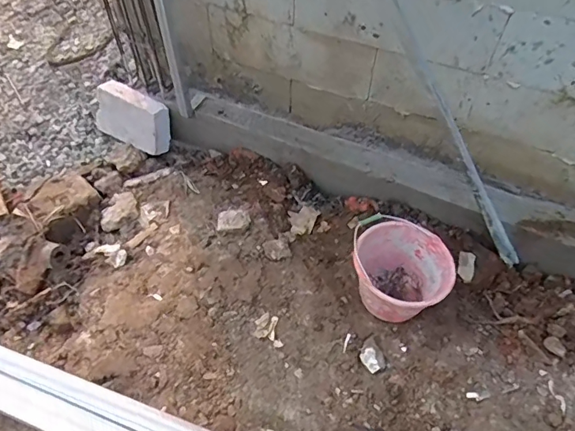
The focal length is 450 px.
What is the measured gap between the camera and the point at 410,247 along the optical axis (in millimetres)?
1429

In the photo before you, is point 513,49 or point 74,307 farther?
point 74,307

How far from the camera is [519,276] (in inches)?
64.24

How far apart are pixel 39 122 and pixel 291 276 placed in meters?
1.364

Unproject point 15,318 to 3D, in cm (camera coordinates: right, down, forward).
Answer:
(-91.6, 34.9, 153.3)

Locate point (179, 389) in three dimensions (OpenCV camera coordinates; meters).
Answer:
(-0.321, 0.515, 1.346)

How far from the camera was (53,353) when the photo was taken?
4.834 ft

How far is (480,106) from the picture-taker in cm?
142.3

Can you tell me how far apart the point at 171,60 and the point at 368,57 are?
72.0cm

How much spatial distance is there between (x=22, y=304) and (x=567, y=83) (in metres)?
1.840

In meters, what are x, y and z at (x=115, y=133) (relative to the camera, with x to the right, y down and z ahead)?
(-0.749, -0.357, 1.974)

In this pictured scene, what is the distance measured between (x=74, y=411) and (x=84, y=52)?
172.0cm

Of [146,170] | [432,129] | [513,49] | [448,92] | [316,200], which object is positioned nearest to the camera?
[513,49]

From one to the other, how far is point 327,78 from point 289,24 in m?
0.221

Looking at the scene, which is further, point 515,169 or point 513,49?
point 515,169

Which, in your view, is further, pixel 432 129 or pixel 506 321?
pixel 432 129

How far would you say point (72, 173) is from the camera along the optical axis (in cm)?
187.6

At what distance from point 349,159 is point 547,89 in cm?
66.8

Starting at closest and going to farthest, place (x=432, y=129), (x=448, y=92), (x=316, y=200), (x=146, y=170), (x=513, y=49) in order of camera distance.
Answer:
(x=513, y=49) < (x=448, y=92) < (x=432, y=129) < (x=316, y=200) < (x=146, y=170)

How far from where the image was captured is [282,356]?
1400 mm

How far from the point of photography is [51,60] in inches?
86.82

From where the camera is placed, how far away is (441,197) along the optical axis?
1.602m

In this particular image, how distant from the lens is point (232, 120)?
1845 millimetres
